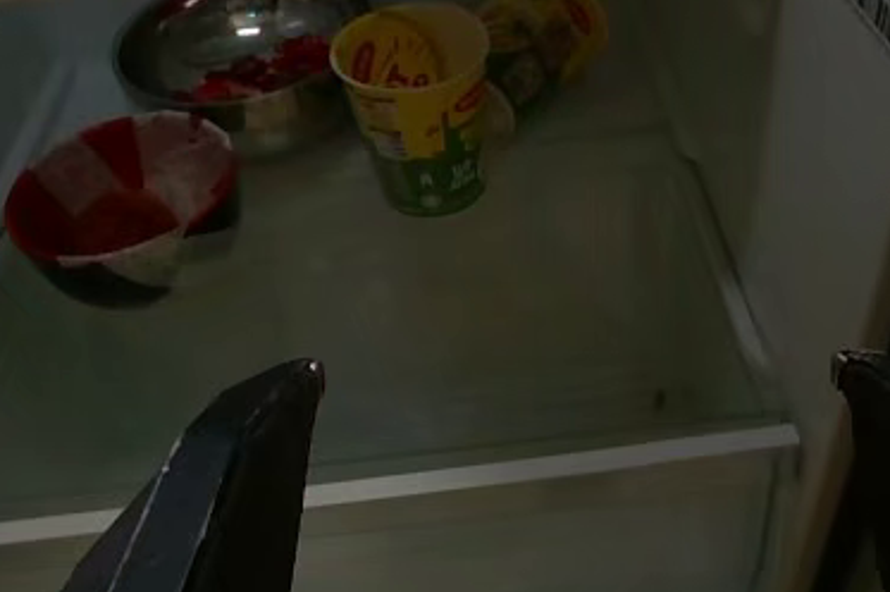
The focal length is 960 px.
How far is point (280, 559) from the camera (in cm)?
9.4
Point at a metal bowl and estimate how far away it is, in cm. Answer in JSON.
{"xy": [204, 25], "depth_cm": 64.1}
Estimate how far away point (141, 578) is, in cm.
7.1
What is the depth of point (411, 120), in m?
0.51
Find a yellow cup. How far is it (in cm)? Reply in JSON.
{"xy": [423, 132], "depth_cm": 51.5}
